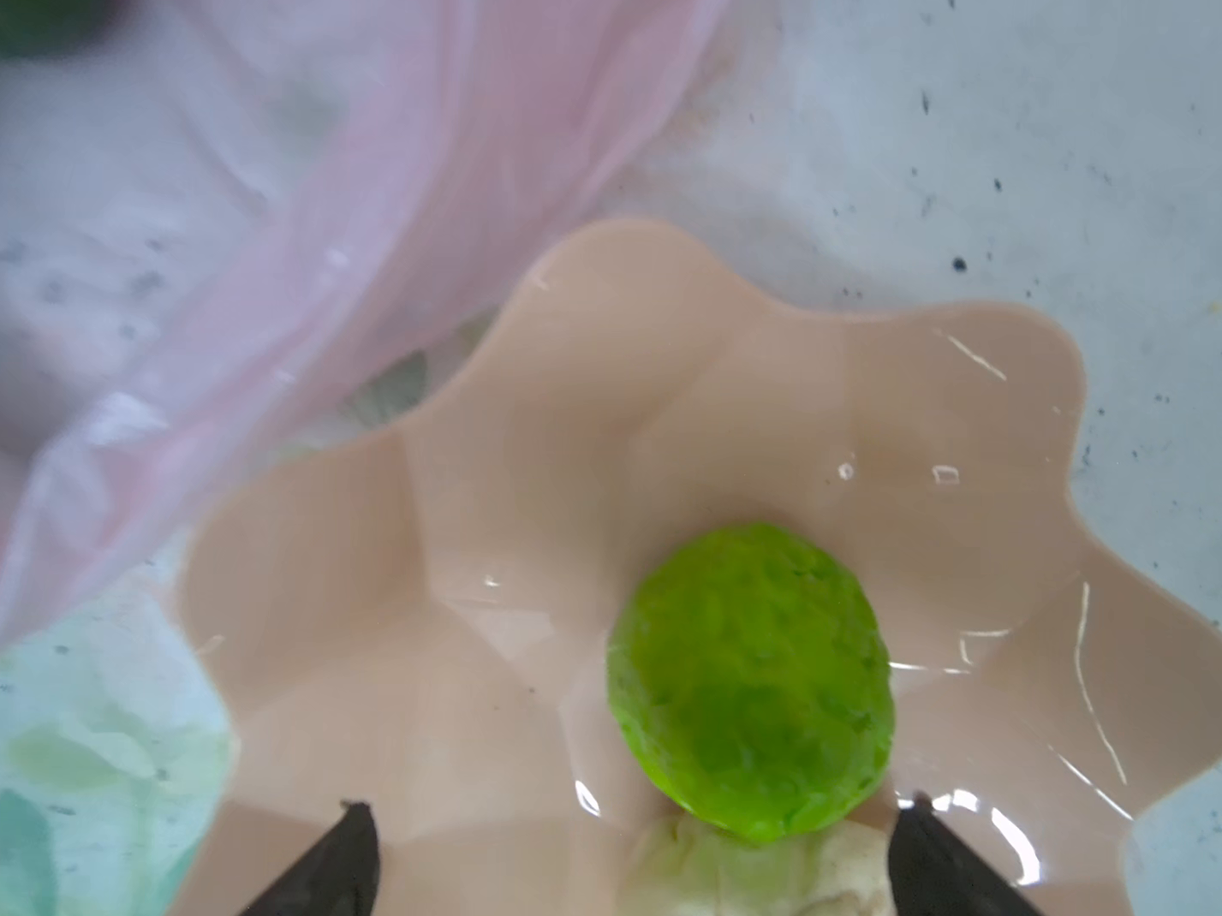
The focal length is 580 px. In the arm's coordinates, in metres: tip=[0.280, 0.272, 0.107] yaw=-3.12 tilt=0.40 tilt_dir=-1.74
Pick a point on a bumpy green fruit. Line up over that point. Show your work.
Bumpy green fruit: at (751, 679)
Going straight down, the gripper lands at: (612, 714)
Error right in the image ≈ 0.027 m
Error up in the image ≈ 0.015 m
Image right, in the arm's axes = (cos(yaw), sin(yaw)) = (cos(-3.12), sin(-3.12)) = (-1.000, -0.022)
Image up, in the arm's axes = (-sin(yaw), cos(yaw)) = (0.022, -1.000)
Move = error right × image right + error up × image up = 0.027 × (-1.000, -0.022) + 0.015 × (0.022, -1.000) = (-0.027, -0.016) m
New position = tip + move = (0.280, 0.272) + (-0.027, -0.016) = (0.253, 0.256) m
Distance to move = √((-0.027)² + (-0.016)²) = 0.031 m
Already lined up (within 0.02 m)? 0.031 ≥ 0.02, so no
